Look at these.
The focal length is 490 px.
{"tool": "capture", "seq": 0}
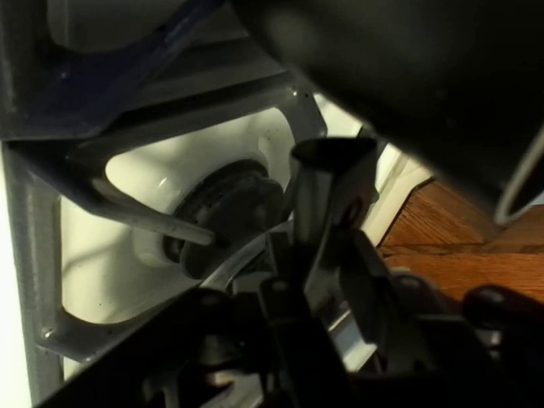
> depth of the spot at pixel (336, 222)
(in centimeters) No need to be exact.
~14 cm
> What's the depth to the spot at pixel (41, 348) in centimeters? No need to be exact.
~22 cm
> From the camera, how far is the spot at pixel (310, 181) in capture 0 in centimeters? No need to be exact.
~13 cm
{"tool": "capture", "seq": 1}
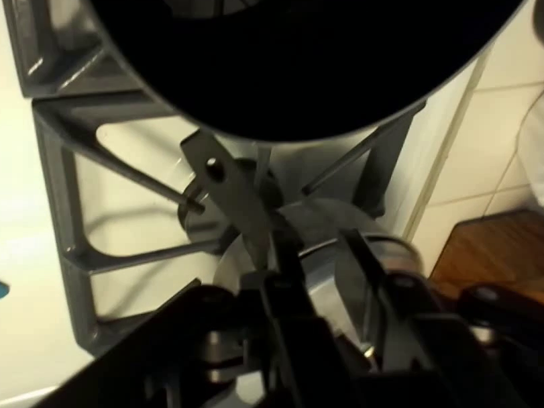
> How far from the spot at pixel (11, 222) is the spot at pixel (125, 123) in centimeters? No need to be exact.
~10 cm
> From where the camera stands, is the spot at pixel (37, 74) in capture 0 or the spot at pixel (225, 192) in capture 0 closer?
the spot at pixel (37, 74) in capture 0
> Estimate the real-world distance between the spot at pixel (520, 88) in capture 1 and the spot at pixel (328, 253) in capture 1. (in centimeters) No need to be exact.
~23 cm
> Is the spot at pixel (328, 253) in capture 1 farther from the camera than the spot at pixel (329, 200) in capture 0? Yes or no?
yes
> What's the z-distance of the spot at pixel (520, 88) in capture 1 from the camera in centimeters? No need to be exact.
~41 cm
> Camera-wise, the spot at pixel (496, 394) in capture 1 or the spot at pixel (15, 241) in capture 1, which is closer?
the spot at pixel (496, 394) in capture 1
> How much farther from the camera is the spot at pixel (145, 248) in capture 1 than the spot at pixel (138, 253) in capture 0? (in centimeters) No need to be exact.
10 cm
